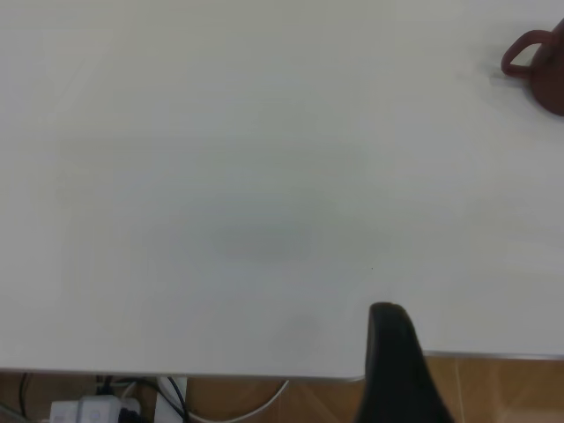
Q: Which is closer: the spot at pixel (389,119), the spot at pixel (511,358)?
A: the spot at pixel (511,358)
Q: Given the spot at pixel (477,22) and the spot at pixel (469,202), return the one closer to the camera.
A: the spot at pixel (469,202)
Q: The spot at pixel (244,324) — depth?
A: ~18.7 inches
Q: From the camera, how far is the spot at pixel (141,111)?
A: ~22.1 inches
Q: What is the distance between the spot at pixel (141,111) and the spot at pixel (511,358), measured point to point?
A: ~16.8 inches
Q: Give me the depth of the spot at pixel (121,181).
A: ~20.7 inches
